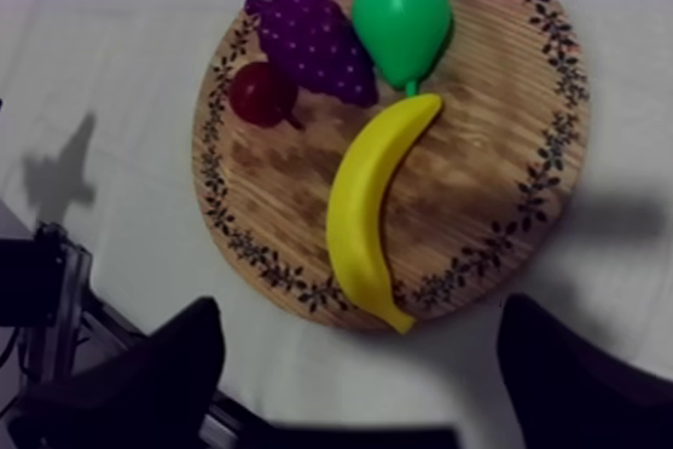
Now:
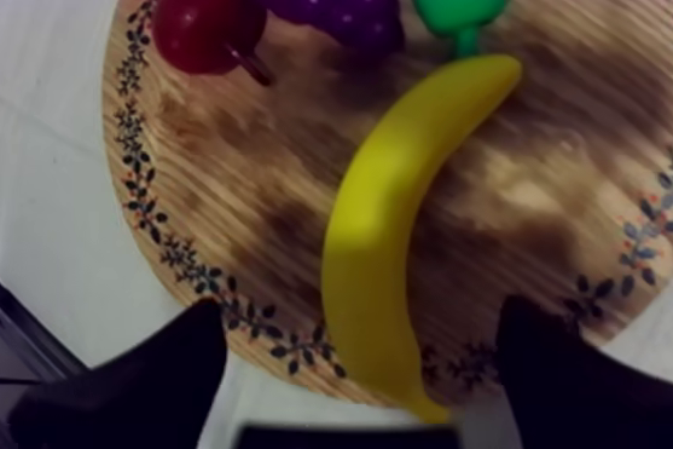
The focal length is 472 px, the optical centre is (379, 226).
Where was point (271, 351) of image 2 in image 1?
[299, 298]
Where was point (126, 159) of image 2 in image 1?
[207, 183]
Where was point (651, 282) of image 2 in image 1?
[544, 220]
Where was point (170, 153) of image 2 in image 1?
[238, 177]
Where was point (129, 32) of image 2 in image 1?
[210, 103]
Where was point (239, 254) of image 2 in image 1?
[281, 236]
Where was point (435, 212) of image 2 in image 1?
[399, 196]
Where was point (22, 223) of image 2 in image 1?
[120, 241]
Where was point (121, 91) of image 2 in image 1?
[204, 141]
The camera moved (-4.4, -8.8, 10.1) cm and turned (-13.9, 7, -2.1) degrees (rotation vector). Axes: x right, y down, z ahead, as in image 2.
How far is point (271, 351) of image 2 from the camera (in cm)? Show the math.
In image 1: (299, 298)
Lens distortion: small
With the camera's turn undone = (299, 298) rotated by (13.9, -7, 2.1) degrees = (238, 179)
Parallax in y = 179 − 351 = -172 px
Pixels from centre = 179 − 226 = -47 px
Depth = (focal length × move down − pixels from centre × move ahead) ÷ parallax = (472 × (-8.8) − (-47) × 10.1) ÷ (-172) = (-4153.6 − (-474.7)) ÷ (-172) = -3678.9 ÷ (-172) = 21.4 cm
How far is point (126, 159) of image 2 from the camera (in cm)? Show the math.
In image 1: (207, 183)
Lens distortion: too large to triangulate
Estimated depth ≈ 22.0 cm
